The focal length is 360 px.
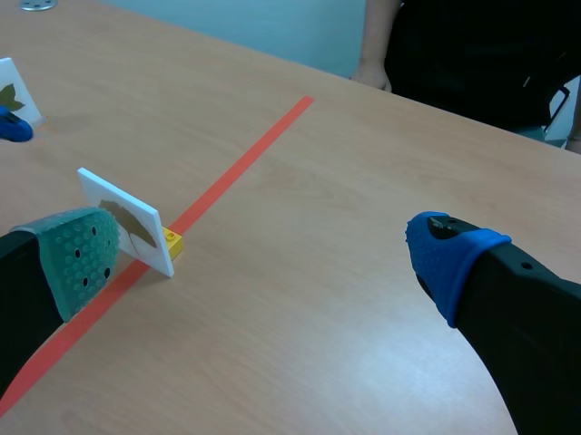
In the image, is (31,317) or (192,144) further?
(192,144)

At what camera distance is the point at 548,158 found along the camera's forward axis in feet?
1.74

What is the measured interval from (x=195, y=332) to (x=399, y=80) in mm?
724

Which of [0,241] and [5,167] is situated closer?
[0,241]

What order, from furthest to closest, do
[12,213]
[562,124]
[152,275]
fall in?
[562,124] > [12,213] > [152,275]

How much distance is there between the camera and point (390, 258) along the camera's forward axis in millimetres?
392

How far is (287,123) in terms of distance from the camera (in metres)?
0.54

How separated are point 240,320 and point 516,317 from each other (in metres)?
0.29

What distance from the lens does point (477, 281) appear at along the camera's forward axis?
3.45 inches

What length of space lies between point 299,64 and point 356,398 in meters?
0.57

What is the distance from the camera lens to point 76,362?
30.1 centimetres

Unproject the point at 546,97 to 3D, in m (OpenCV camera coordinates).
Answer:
(0.529, -0.250, 0.739)

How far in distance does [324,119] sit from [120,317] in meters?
0.40

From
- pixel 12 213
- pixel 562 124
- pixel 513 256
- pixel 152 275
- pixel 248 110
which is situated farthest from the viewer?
pixel 562 124

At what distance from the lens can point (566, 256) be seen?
16.11 inches

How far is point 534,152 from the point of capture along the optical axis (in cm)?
53.5

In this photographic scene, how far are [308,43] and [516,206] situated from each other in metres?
0.82

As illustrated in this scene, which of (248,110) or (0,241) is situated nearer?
(0,241)

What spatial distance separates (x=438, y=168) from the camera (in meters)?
0.50

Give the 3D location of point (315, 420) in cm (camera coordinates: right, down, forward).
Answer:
(1.6, 16.6, 28.4)

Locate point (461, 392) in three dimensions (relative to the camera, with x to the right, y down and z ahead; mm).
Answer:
(144, 154, 305)

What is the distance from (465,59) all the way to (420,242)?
76.0 cm

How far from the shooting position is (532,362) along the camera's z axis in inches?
2.82
